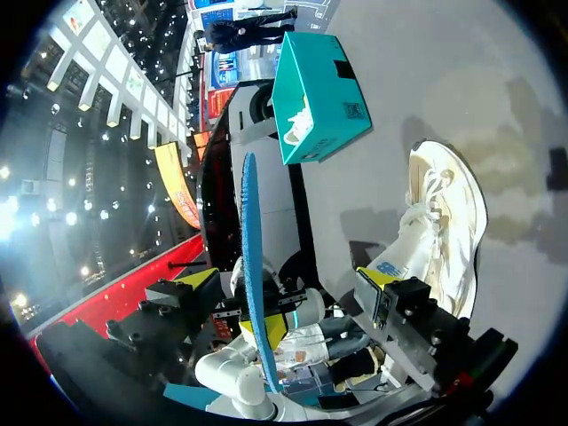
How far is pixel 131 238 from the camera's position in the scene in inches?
140.25

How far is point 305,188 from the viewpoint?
96.9 cm

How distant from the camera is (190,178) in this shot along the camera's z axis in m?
5.091

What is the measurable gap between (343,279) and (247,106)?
9.104 feet

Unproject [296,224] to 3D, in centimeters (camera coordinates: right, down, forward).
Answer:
(12.7, 30.3, 273.2)

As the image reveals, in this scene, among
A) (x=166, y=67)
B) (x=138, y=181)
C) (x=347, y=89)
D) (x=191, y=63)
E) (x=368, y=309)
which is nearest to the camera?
(x=368, y=309)

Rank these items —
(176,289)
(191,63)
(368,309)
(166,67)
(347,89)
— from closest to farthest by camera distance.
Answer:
(176,289) < (368,309) < (347,89) < (166,67) < (191,63)

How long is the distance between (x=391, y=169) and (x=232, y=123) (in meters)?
2.699

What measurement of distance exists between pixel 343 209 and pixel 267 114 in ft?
8.262

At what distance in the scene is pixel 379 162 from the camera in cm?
36.5

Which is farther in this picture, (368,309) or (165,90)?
(165,90)

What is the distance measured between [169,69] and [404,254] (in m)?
8.520

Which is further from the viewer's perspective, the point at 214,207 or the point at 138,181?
the point at 138,181

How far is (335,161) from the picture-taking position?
582mm

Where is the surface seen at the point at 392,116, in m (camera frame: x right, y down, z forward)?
(0.196, -0.164, 0.286)

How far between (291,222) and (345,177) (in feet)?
7.267

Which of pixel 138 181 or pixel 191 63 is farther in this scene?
pixel 191 63

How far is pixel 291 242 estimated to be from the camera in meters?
2.707

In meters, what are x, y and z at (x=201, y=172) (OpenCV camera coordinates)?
(-1.239, -0.454, 2.483)

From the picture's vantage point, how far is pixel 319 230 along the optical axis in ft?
2.810

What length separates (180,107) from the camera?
5.423 metres

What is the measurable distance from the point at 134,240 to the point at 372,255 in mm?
5372

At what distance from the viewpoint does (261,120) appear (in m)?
2.613
